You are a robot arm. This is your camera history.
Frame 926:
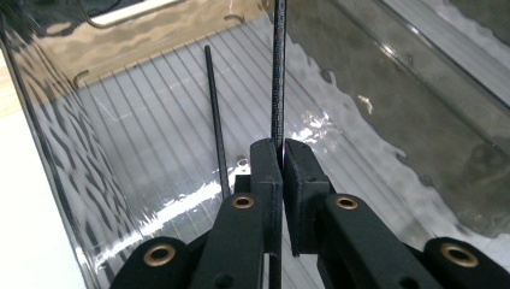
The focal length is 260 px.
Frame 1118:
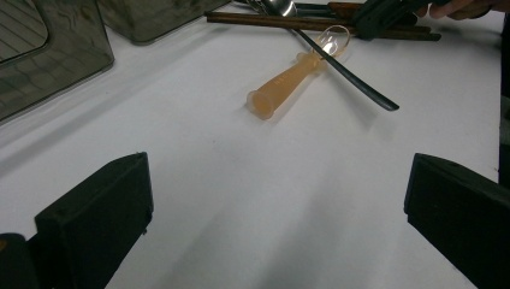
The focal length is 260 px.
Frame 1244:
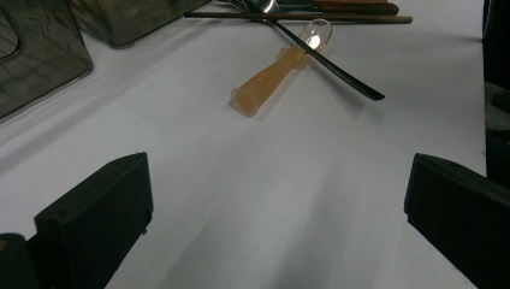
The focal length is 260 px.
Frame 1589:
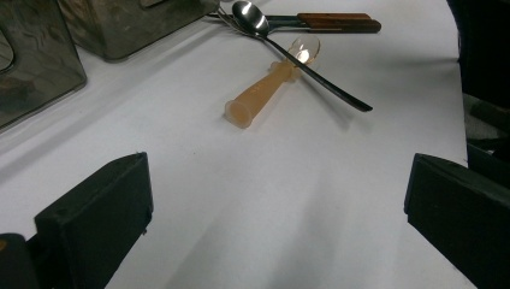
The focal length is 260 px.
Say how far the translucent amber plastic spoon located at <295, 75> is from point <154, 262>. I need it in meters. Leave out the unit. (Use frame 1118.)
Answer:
0.150
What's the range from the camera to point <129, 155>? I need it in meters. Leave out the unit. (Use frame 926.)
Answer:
0.174
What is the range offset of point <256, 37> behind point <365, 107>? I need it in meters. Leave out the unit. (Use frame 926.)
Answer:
0.065
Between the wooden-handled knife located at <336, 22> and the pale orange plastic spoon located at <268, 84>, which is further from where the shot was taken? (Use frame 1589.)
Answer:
wooden-handled knife
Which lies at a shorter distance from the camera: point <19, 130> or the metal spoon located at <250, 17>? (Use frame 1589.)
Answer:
point <19, 130>
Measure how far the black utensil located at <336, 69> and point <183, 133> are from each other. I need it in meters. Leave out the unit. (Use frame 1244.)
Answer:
0.124
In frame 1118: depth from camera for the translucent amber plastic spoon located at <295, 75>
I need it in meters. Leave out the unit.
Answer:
0.194
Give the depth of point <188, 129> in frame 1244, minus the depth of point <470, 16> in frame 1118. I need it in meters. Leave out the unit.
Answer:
-0.102
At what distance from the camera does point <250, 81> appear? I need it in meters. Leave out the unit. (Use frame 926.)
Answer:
0.206
